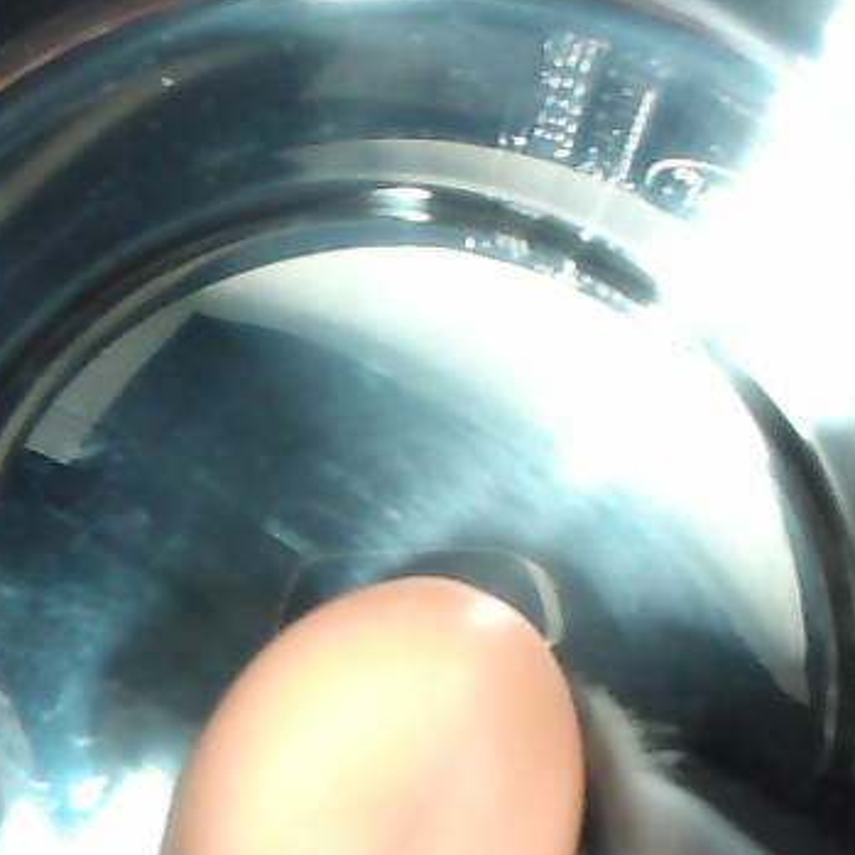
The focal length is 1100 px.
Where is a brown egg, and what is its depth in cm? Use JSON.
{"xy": [380, 804], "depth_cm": 9.7}
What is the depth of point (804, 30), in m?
0.10
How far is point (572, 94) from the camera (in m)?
0.12
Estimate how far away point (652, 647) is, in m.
0.15
